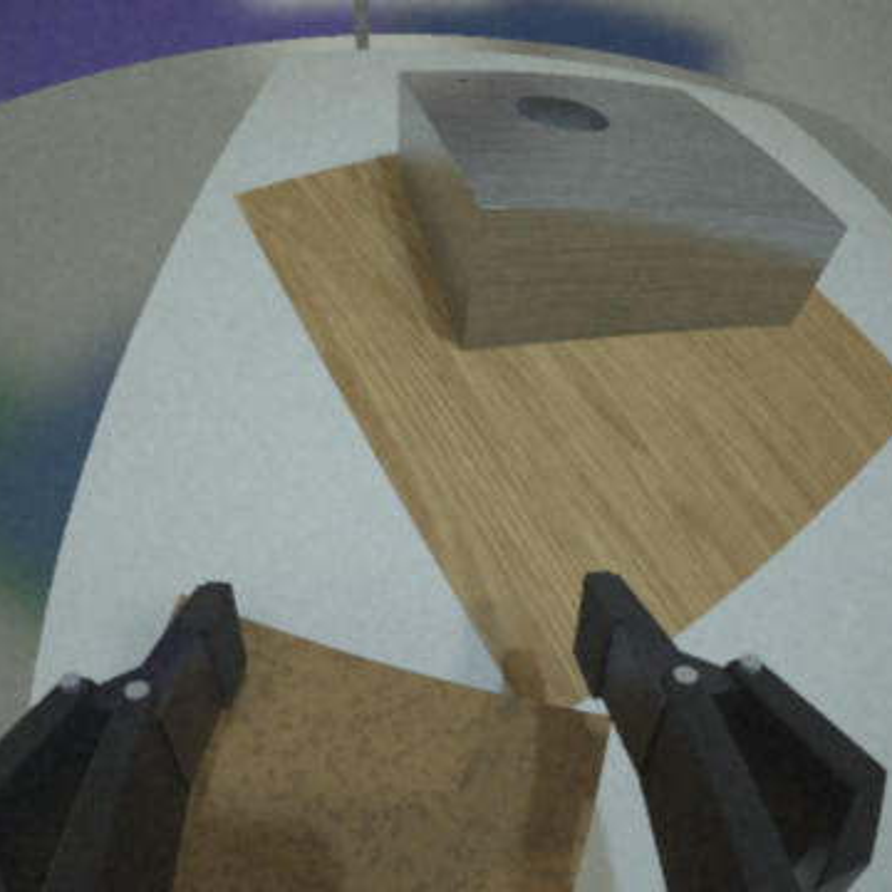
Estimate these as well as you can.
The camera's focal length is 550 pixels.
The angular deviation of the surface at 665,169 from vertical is 90°.
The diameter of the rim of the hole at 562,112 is 0.054 metres.
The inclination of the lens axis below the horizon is 55°.
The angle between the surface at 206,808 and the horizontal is 0°.
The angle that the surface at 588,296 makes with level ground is 90°.
